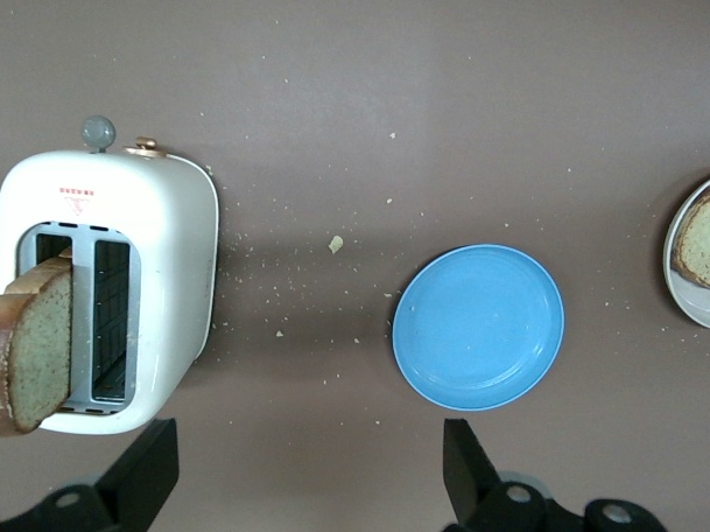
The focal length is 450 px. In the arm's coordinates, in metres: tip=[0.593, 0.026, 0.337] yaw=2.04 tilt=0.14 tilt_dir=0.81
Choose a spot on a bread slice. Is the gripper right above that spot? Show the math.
Bread slice: at (22, 340)
Spot straight below the gripper: (315, 244)
Gap right in the picture ≈ -0.183 m
Gap up in the picture ≈ -0.011 m
Picture right, in the arm's axes = (cos(yaw), sin(yaw)) = (cos(2.04), sin(2.04)) = (-0.452, 0.892)
Picture up, in the arm's axes = (-sin(yaw), cos(yaw)) = (-0.892, -0.452)
Move = gap right × picture right + gap up × picture up = -0.183 × (-0.452, 0.892) + (-0.011) × (-0.892, -0.452) = (0.093, -0.158) m
Goal = tip + move = (0.593, 0.026) + (0.093, -0.158) = (0.686, -0.132) m
Length of the move = √(0.093² + (-0.158)²) = 0.183 m
Lined up (within 0.02 m)? 0.183 ≥ 0.02, so no
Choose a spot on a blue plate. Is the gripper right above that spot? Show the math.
Blue plate: at (480, 316)
Spot straight below the gripper: (315, 244)
Gap right in the picture ≈ 0.190 m
Gap up in the picture ≈ -0.092 m
Picture right, in the arm's axes = (cos(yaw), sin(yaw)) = (cos(2.04), sin(2.04)) = (-0.452, 0.892)
Picture up, in the arm's axes = (-sin(yaw), cos(yaw)) = (-0.892, -0.452)
Move = gap right × picture right + gap up × picture up = 0.190 × (-0.452, 0.892) + (-0.092) × (-0.892, -0.452) = (-0.004, 0.211) m
Goal = tip + move = (0.593, 0.026) + (-0.004, 0.211) = (0.589, 0.237) m
Length of the move = √((-0.004)² + 0.211²) = 0.211 m
Lined up (within 0.02 m)? 0.211 ≥ 0.02, so no
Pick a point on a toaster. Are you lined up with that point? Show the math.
Toaster: at (133, 210)
Spot straight below the gripper: (315, 244)
Gap right in the picture ≈ -0.129 m
Gap up in the picture ≈ 0.062 m
Picture right, in the arm's axes = (cos(yaw), sin(yaw)) = (cos(2.04), sin(2.04)) = (-0.452, 0.892)
Picture up, in the arm's axes = (-sin(yaw), cos(yaw)) = (-0.892, -0.452)
Move = gap right × picture right + gap up × picture up = -0.129 × (-0.452, 0.892) + 0.062 × (-0.892, -0.452) = (0.003, -0.143) m
Goal = tip + move = (0.593, 0.026) + (0.003, -0.143) = (0.596, -0.117) m
Length of the move = √(0.003² + (-0.143)²) = 0.143 m
Lined up (within 0.02 m)? 0.143 ≥ 0.02, so no
